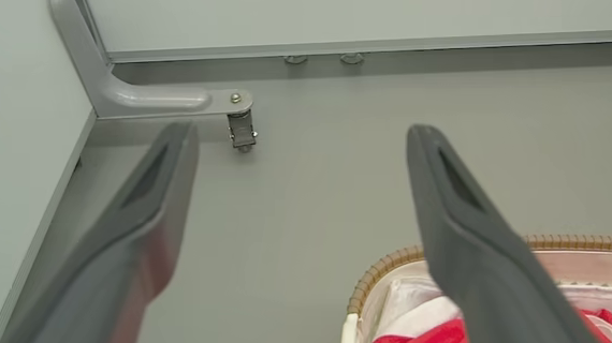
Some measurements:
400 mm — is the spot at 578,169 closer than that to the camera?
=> no
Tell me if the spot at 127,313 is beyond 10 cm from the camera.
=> no
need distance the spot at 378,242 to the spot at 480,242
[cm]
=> 54.4 cm
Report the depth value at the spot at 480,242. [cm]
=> 8.3 cm
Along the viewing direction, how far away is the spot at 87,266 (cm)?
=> 7.4 cm
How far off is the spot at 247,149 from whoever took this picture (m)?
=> 0.717 m
